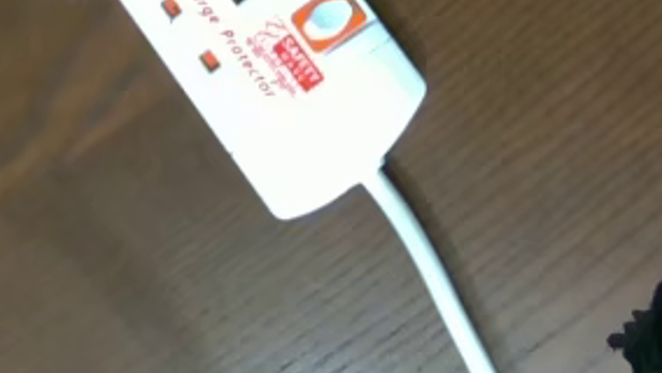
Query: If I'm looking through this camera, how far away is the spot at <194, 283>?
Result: 28.2 centimeters
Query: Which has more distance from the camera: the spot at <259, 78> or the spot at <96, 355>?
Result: The spot at <96, 355>
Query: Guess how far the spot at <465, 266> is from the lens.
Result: 27.5 centimeters
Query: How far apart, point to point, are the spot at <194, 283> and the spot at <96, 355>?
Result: 4.9 centimeters
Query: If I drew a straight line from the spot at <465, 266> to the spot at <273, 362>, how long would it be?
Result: 7.7 centimeters
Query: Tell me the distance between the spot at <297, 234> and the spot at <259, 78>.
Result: 6.3 centimeters
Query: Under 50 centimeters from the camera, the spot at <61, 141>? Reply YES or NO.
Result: YES
